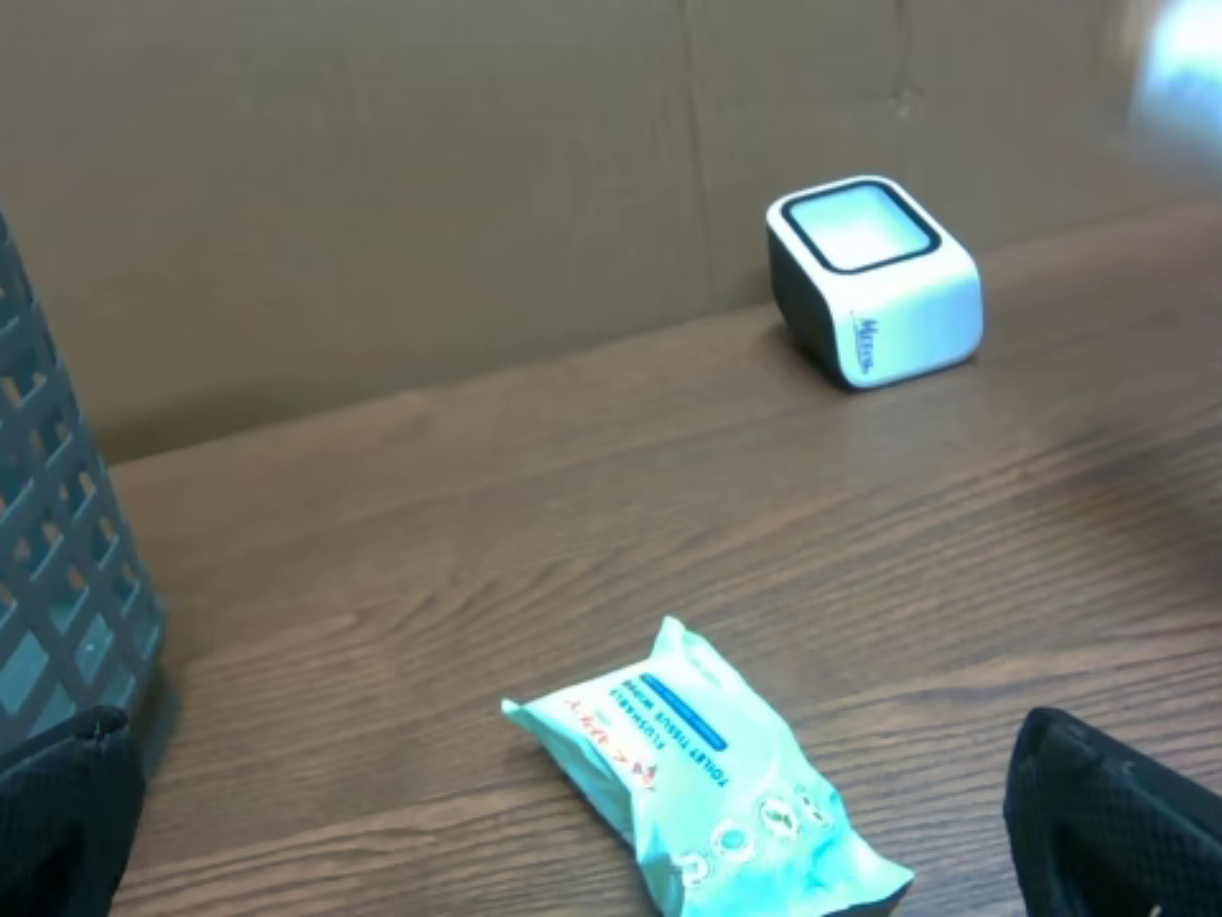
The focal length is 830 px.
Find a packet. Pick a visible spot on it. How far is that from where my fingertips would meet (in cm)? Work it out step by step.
Where the fingertips would meet: at (553, 754), depth ≈ 9.5 cm
Packet: at (668, 739), depth ≈ 26.1 cm
Ahead = object depth - fingertip depth = 26.1 - 9.5 = 16.6 cm
Right of the fingertips ≈ 3.5 cm
Down from the fingertips ≈ 5.4 cm
Straight-line distance = √(ahead² + right² + down²) = √(16.6² + 3.5² + 5.4²) = 17.8 cm
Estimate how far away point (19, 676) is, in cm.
25.3
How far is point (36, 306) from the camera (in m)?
0.296
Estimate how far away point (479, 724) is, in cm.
32.3
